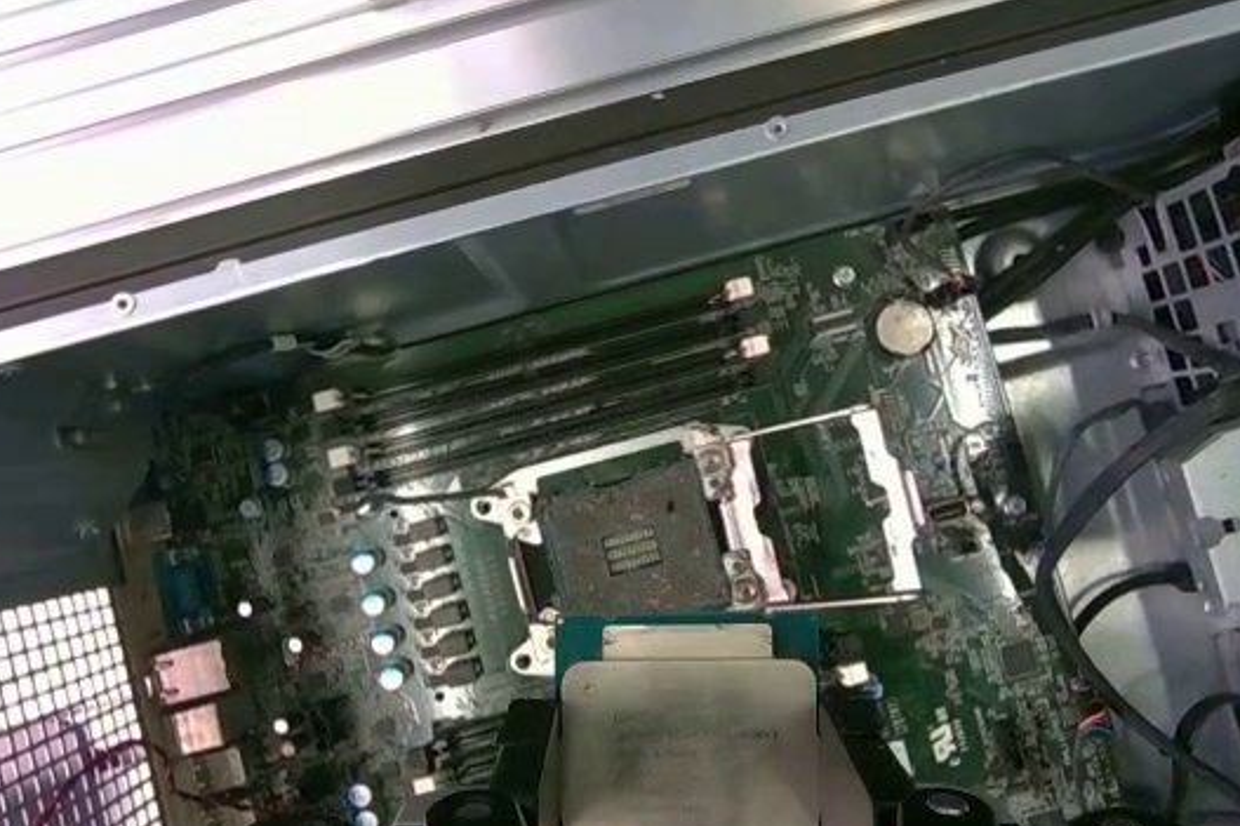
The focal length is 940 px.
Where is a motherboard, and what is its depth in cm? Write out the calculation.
Pixel: (772, 429)
Edge pixels: (151, 713), (1035, 515)
Size in pixels = √((1035 - 151)² + (713 - 515)²) = 906 px
Real size ≈ 30.5 cm
Distance from the camera = focal length × real size / size in pixels = 940 × 30.5 / 906 = 31.6 cm
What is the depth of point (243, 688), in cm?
31.8
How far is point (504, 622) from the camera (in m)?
0.328
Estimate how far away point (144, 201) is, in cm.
35.9
